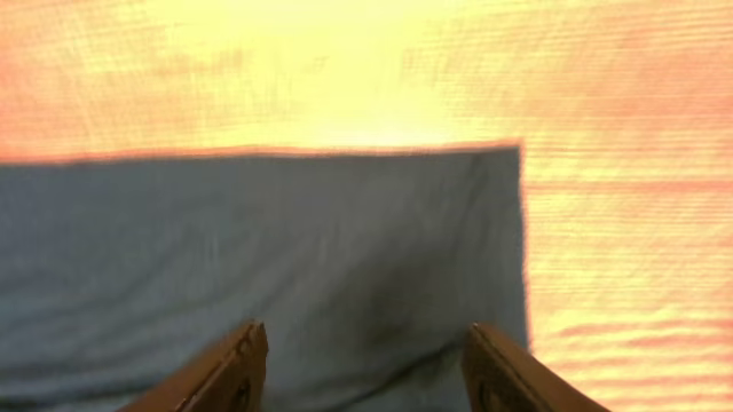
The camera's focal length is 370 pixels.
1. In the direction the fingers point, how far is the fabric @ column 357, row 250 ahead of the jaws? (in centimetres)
13.7 centimetres
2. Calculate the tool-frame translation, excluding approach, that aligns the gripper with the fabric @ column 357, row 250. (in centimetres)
0.4 centimetres left, 5.7 centimetres down
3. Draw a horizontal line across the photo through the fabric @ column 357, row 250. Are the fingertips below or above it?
below
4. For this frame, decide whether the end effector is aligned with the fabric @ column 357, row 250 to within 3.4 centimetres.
no
